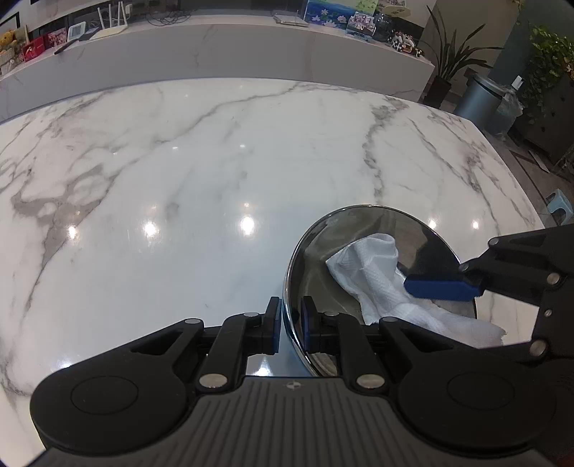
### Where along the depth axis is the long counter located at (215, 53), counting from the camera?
approximately 101.9 cm

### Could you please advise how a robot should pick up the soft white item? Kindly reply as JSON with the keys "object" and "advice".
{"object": "white cloth", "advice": "Pinch a raised fold gently and lift it straight up slowly so it does not snag."}

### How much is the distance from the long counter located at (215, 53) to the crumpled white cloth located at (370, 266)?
approximately 131.5 cm

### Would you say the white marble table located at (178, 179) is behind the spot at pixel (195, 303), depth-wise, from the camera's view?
yes

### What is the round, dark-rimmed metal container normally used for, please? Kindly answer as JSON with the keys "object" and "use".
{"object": "round metal container", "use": "holding or carrying items"}

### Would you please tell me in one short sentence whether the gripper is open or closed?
The gripper is open.

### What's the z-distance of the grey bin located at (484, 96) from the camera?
approximately 117.7 cm

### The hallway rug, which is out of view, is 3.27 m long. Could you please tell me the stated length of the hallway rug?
3.27 m

